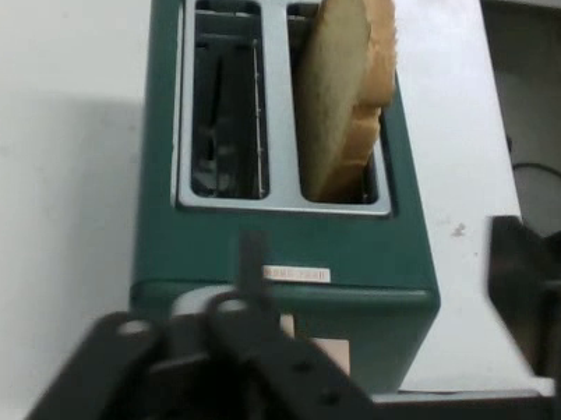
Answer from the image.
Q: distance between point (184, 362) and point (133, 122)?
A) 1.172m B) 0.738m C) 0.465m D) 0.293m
C
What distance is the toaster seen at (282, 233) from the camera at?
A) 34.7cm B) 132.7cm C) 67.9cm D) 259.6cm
A
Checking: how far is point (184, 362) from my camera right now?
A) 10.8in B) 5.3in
B
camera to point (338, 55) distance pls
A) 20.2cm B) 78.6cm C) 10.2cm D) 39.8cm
D
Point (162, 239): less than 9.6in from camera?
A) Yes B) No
B
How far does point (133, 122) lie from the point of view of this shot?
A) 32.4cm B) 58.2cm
B
